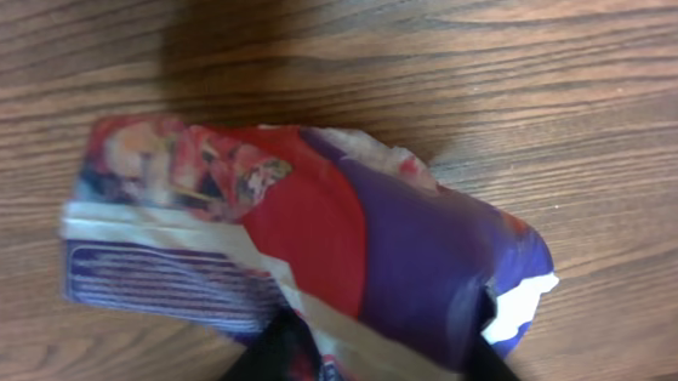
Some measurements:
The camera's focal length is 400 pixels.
The distance between the lens and the spot at 351,50 is 17 cm.
distance from the spot at 351,50 to the spot at 647,68 is roughly 14 cm
The Euclidean distance from the spot at 180,81 to the spot at 585,69 measures 18 cm.
